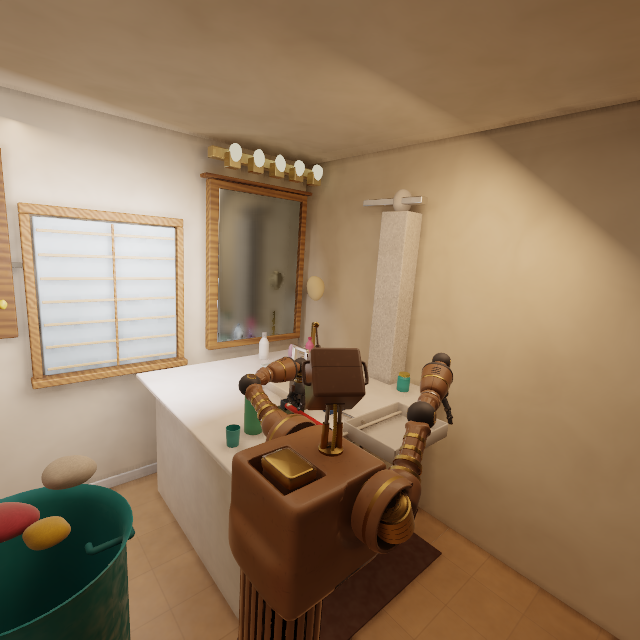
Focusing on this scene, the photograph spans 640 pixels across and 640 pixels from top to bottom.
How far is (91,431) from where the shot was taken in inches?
104.97

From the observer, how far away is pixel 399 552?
236.3 centimetres

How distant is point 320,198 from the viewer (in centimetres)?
338.7

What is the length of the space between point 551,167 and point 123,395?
3.176 metres

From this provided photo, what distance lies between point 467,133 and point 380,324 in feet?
4.490

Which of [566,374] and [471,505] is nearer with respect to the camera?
[566,374]

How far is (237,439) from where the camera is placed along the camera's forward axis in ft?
5.730

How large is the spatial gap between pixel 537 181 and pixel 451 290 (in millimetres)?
789

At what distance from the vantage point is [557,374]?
6.672ft

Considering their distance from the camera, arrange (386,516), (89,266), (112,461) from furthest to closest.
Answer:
(112,461), (89,266), (386,516)

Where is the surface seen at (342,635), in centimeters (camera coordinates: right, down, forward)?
(11.3, 158.1, 183.1)

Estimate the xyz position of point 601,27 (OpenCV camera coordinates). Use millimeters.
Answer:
(923, -959, 1198)

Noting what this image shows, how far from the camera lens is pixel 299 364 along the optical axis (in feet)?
6.005

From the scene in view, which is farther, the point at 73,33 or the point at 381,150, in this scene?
the point at 381,150

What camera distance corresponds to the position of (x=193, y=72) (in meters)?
1.713

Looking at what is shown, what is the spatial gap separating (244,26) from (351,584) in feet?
9.021

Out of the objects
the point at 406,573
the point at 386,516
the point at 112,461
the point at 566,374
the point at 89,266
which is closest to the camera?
the point at 386,516

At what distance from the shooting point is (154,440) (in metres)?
2.989

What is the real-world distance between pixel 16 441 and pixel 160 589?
1349 mm

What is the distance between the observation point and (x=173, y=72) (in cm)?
172.7

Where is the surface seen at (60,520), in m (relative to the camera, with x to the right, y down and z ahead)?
(-0.824, 0.637, 1.161)

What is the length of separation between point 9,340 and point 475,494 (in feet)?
10.350

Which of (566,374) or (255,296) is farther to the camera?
(255,296)
